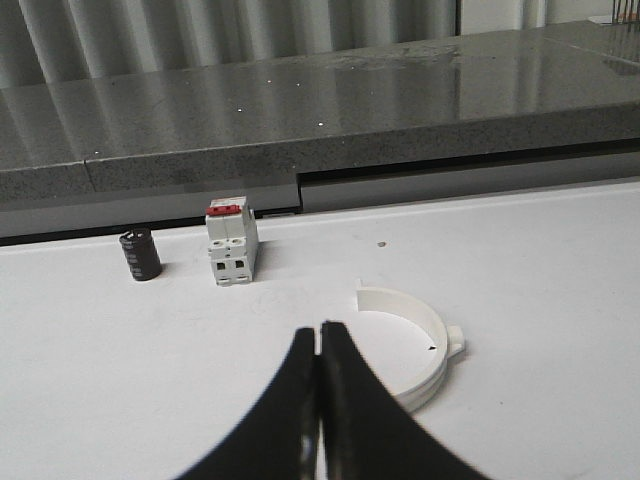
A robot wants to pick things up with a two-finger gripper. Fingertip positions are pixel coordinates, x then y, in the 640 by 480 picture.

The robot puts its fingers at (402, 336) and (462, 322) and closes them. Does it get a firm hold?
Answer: Yes

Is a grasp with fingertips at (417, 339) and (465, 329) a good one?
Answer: Yes

